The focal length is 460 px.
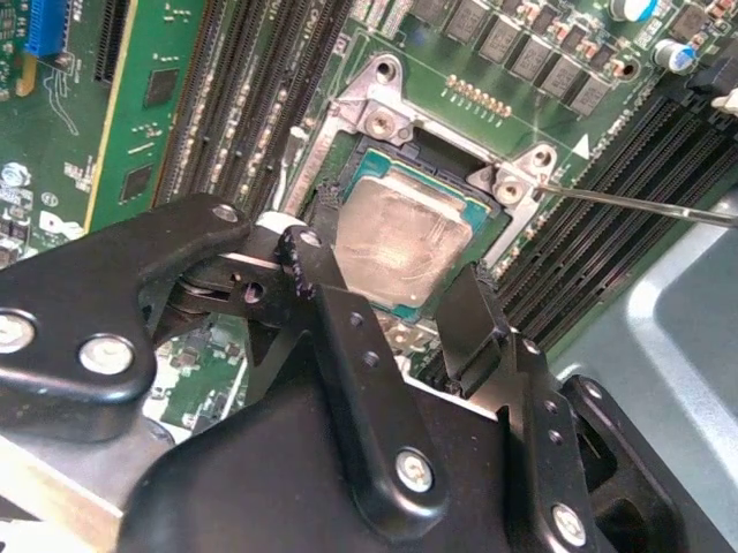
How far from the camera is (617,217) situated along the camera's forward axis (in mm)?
157

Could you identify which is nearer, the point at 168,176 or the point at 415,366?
the point at 168,176

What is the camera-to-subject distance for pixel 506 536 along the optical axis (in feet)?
0.220

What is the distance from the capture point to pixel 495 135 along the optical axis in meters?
0.140

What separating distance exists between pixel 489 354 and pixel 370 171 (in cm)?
6.6

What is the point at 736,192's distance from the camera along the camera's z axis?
0.151m

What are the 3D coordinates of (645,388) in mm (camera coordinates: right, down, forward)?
(94, 39, 153)

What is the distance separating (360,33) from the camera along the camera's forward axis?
0.124 meters

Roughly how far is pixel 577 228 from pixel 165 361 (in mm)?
173

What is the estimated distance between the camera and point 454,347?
13.1 centimetres

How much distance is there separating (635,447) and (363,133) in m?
0.106

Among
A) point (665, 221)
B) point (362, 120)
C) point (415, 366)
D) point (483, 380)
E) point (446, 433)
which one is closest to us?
point (446, 433)

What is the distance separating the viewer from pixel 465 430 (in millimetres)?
83

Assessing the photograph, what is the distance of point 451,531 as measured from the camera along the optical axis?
0.063 m

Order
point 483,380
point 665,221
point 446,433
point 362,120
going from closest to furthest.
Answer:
point 446,433
point 483,380
point 362,120
point 665,221

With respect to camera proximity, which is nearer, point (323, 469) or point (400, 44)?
point (323, 469)

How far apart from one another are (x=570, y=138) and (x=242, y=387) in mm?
165

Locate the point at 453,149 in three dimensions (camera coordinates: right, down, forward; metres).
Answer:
(0.027, -0.039, 0.143)

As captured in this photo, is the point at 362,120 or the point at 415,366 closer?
the point at 362,120

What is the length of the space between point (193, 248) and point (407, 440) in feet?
0.174

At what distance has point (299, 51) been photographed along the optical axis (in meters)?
0.126

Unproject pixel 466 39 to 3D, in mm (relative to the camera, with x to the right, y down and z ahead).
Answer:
(26, -61, 119)
